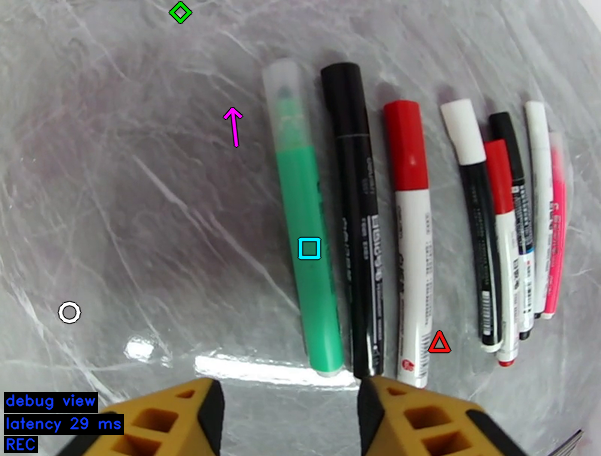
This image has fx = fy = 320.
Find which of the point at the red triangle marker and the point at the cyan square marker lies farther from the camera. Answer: the point at the red triangle marker
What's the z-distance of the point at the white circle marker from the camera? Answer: about 113mm
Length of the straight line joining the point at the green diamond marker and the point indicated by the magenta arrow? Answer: about 57mm
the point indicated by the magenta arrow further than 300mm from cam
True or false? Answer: false
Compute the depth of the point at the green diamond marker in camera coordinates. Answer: about 105mm
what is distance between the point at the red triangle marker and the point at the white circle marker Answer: about 192mm
